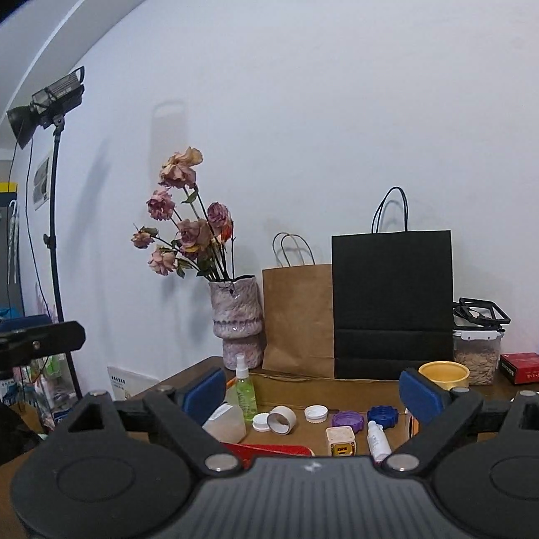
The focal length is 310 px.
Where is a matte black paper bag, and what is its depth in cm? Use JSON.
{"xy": [393, 305], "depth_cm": 61.6}
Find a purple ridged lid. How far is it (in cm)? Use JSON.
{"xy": [347, 419], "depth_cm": 48.6}
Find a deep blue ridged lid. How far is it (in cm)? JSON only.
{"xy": [382, 413], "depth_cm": 49.1}
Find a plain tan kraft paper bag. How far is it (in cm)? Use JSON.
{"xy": [299, 317], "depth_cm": 74.7}
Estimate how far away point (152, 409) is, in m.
0.074
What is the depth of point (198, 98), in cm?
83.0
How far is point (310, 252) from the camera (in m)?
0.781
